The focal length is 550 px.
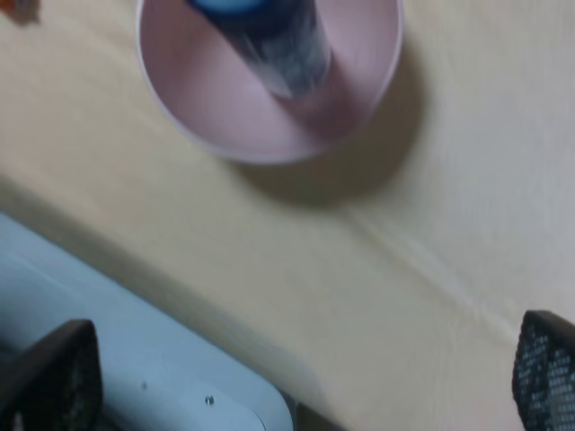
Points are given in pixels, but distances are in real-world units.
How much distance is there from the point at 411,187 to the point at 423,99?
0.195 feet

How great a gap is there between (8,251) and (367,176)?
27.1cm

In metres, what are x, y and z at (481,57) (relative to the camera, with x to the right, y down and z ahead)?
(0.126, -0.104, 0.363)

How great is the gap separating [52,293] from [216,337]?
12.9cm

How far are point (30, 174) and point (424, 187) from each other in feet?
0.925

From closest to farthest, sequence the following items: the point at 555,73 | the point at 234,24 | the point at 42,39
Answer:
1. the point at 234,24
2. the point at 555,73
3. the point at 42,39

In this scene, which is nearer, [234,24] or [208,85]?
[234,24]

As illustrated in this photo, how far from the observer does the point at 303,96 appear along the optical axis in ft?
1.199

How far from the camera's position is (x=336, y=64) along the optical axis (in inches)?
14.46

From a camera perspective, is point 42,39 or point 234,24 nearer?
point 234,24

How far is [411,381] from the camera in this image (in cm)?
37.3

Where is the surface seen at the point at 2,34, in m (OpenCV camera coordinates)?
(-0.210, -0.133, 0.404)

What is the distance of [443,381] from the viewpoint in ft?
1.217

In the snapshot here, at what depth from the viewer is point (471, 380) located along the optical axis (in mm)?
369

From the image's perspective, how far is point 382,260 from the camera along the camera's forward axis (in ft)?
1.227

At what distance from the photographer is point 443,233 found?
1.209 ft

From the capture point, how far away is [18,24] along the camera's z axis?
1.318 feet

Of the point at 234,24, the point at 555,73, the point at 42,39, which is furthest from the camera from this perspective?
the point at 42,39

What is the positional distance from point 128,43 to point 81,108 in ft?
0.188

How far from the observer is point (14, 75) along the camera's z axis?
1.324 ft

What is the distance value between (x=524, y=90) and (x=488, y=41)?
0.040 m

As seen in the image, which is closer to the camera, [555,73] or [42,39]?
[555,73]

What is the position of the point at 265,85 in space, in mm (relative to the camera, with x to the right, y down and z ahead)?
(-15, -82, 345)
